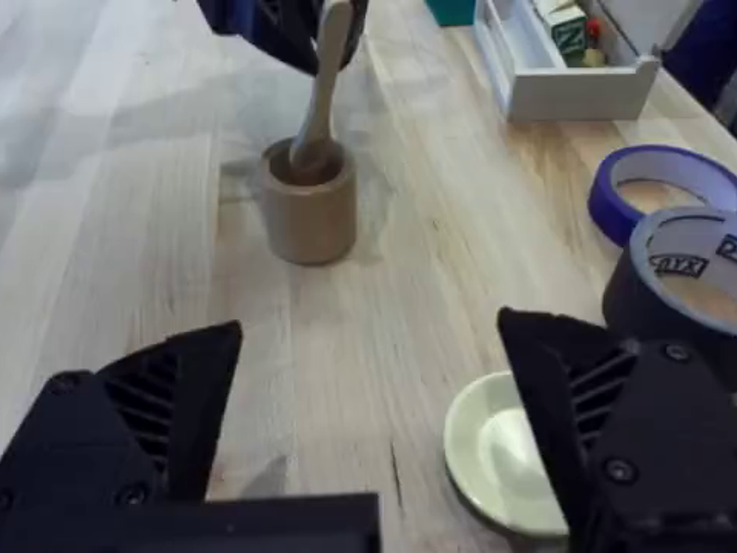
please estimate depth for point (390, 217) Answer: 38.1 centimeters
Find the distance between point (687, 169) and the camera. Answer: 39.3 centimeters
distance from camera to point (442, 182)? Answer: 40.7 centimeters
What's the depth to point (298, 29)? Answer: 26.8 centimeters
